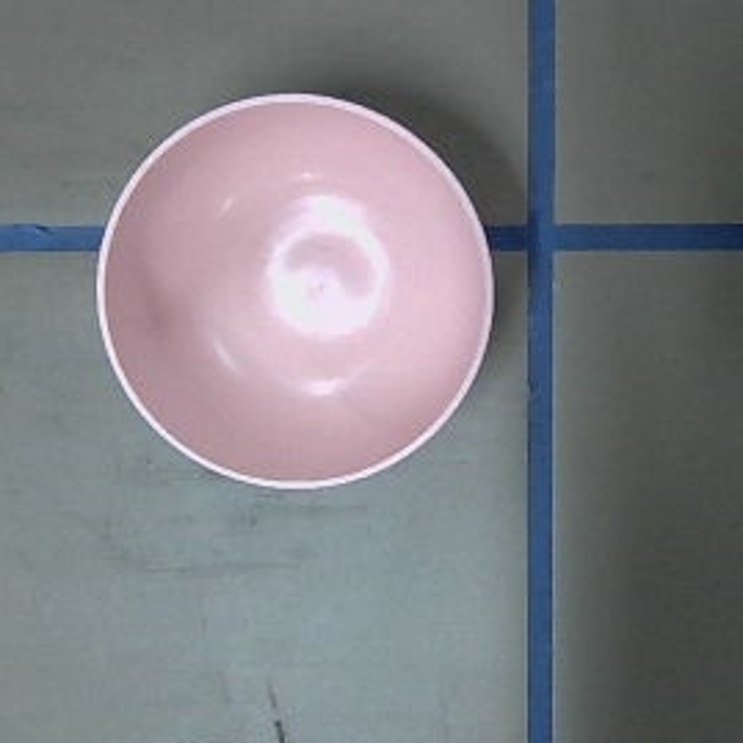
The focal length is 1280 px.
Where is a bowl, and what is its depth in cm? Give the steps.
Location: (291, 255)
Edges: (154, 151), (435, 433)
Span in pixels = √((435 − 154)² + (433 − 151)²) = 398 px
Physical span ≈ 13.5 cm
Depth = focal length × physical span / span in pixels = 1280 × 13.5 / 398 = 43.4 cm
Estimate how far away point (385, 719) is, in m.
0.502
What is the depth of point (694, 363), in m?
0.490
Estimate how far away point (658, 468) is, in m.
0.493
